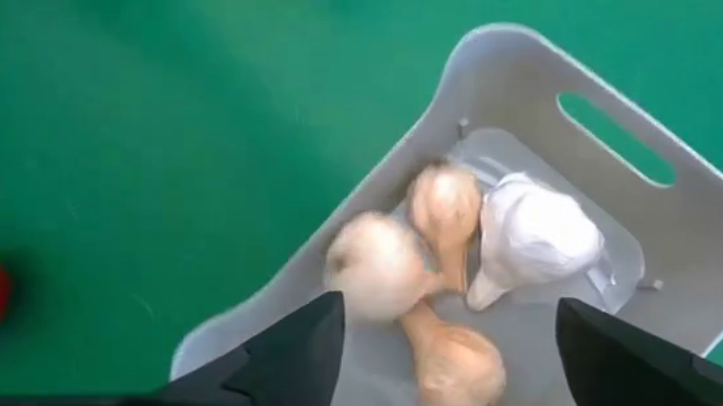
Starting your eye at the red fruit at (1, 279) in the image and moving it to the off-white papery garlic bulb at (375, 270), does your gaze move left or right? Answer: Right
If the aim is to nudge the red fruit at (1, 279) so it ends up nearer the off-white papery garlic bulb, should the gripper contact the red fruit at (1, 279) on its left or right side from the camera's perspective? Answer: Left
